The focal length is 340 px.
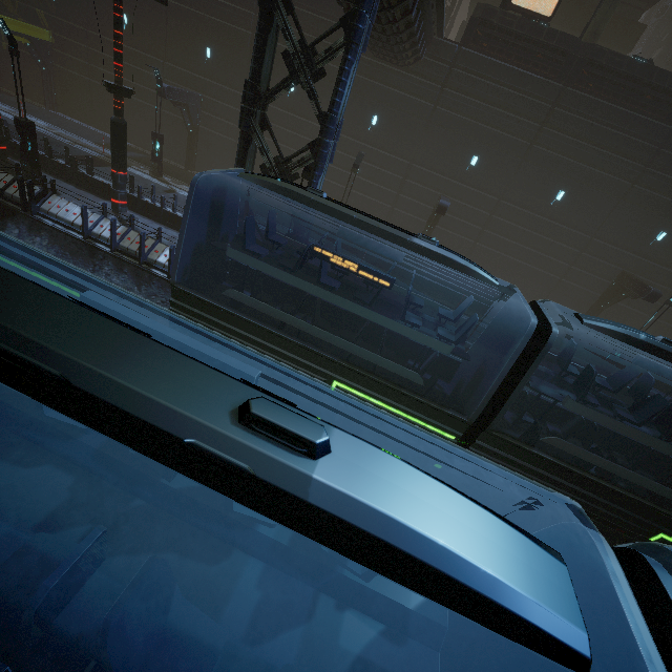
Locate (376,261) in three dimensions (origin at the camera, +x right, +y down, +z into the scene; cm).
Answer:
(266, -486, 2208)

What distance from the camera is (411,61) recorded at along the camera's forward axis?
18.0 metres

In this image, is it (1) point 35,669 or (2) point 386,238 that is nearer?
(1) point 35,669

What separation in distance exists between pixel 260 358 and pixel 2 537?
619 centimetres

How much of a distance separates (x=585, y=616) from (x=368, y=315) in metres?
5.84

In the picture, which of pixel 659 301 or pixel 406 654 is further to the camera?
pixel 659 301

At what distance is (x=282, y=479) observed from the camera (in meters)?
1.64

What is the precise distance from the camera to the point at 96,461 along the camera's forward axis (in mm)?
3279

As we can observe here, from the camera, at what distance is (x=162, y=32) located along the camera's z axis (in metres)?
21.9

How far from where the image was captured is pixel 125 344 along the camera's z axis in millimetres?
1937

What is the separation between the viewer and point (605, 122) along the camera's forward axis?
59.1ft

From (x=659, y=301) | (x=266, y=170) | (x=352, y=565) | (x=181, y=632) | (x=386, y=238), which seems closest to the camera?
(x=181, y=632)

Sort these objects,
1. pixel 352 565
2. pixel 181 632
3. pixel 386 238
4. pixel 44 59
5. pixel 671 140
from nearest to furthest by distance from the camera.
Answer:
1. pixel 181 632
2. pixel 352 565
3. pixel 386 238
4. pixel 671 140
5. pixel 44 59

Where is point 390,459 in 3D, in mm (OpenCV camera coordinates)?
(307, 700, 1907)

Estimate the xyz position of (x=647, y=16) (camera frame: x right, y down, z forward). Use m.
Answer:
(34.43, -35.36, 37.16)

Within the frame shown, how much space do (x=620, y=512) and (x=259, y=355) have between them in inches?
368

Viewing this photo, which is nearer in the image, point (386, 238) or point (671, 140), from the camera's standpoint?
point (386, 238)

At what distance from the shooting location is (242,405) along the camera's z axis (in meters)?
1.81

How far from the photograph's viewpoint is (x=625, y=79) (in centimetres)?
1750

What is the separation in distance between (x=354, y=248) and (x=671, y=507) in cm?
1911

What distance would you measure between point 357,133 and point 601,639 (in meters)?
24.4

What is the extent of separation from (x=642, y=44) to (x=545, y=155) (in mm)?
32365

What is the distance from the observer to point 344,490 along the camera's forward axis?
1.64 meters
